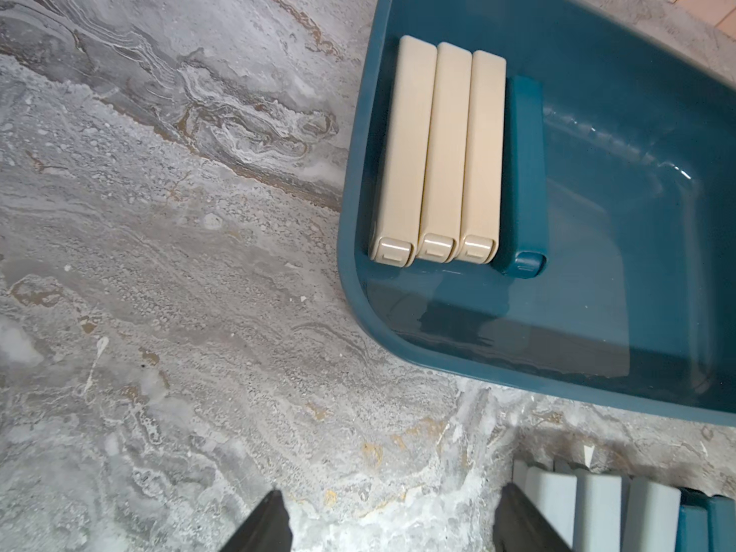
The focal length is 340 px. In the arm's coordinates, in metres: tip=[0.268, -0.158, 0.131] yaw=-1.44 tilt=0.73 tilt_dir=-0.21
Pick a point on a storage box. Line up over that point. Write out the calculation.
Storage box: at (651, 234)
Going straight down, the gripper lands at: (338, 438)
Offset right in the image: about 0.268 m
Offset up in the image: about 0.151 m
Image right, in the arm's axes = (cos(yaw), sin(yaw)) = (cos(-1.44), sin(-1.44)) = (0.130, -0.991)
Image up, in the arm's axes = (-sin(yaw), cos(yaw)) = (0.991, 0.130)
Move = offset right * image right + offset up * image up = 0.268 * (0.130, -0.991) + 0.151 * (0.991, 0.130) = (0.184, -0.246) m
New position = tip + move = (0.268, -0.158) + (0.184, -0.246) = (0.452, -0.404) m
Distance to move = sqrt(0.184^2 + (-0.246)^2) = 0.307 m
Lined up before the move (within 0.02 m)? 0.307 >= 0.02, so no
